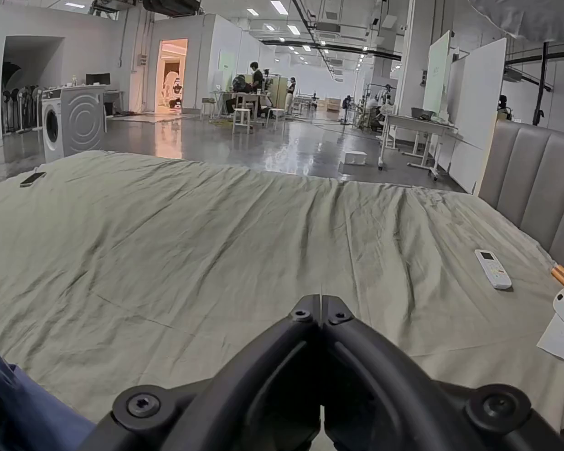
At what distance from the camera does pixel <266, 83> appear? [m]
5.968 m
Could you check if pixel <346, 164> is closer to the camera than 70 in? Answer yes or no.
No
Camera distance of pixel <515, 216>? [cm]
62.3 cm
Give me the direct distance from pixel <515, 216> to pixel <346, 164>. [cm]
263.8 cm
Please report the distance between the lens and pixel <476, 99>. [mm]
2114 mm
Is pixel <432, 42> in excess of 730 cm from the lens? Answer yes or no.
No
